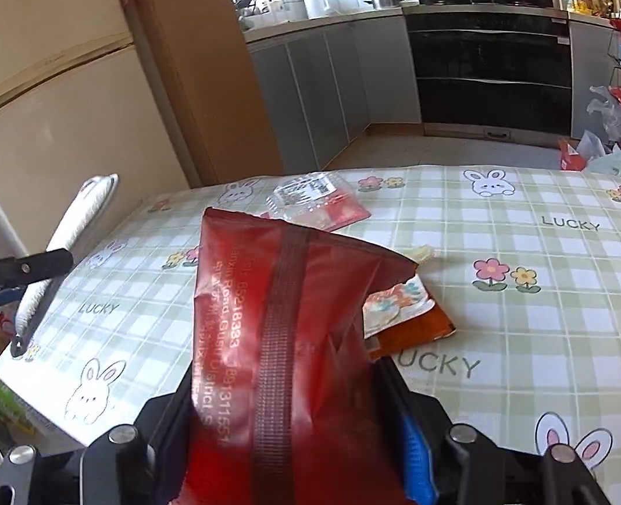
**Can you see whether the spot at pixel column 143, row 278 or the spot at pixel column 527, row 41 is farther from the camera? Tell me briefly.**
The spot at pixel column 527, row 41, by depth.

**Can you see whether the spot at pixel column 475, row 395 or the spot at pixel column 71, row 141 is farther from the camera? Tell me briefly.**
The spot at pixel column 71, row 141, by depth.

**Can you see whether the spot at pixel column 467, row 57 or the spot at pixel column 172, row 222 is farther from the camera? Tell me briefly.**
The spot at pixel column 467, row 57, by depth.

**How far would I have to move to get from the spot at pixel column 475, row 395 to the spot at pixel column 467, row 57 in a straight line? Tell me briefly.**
It's about 191.5 centimetres.

